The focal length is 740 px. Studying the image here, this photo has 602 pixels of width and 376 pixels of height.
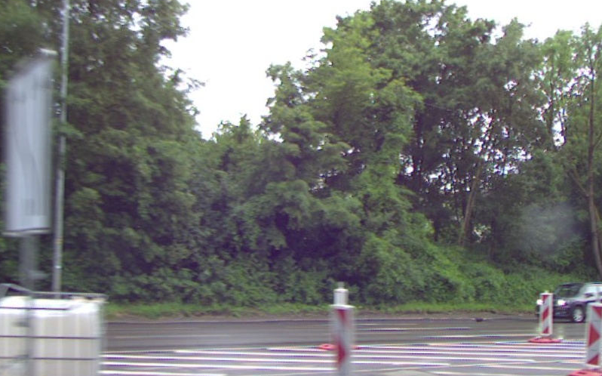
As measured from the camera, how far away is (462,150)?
37761 mm

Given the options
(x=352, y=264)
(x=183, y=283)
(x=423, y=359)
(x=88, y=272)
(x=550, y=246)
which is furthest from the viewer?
(x=550, y=246)

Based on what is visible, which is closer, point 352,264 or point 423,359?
point 423,359

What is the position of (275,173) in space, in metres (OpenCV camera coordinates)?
(-1.06, -0.55, 31.01)

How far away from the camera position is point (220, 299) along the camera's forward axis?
2626cm

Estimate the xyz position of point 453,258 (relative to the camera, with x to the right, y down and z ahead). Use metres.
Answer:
(7.30, 3.28, 36.03)

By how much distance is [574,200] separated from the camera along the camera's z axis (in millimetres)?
43572

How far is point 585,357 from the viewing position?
13.2m

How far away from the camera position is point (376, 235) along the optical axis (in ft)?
102

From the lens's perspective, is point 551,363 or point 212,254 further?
point 212,254

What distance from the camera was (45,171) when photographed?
6895 millimetres

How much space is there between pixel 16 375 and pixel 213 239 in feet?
68.0

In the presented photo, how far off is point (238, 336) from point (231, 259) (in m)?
12.1

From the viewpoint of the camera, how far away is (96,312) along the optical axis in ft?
27.6

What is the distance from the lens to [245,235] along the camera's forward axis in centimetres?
2840

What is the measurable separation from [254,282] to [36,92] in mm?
21247

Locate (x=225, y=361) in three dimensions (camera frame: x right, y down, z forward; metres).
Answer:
(-1.24, 2.74, 12.02)

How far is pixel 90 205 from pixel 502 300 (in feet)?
66.6

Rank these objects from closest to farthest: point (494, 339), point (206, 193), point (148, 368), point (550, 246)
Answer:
point (148, 368) → point (494, 339) → point (206, 193) → point (550, 246)

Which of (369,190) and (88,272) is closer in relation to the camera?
(88,272)

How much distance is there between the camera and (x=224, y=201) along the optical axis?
97.9 ft

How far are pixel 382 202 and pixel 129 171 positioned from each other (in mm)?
12198

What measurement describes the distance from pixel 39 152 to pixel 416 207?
3407 centimetres
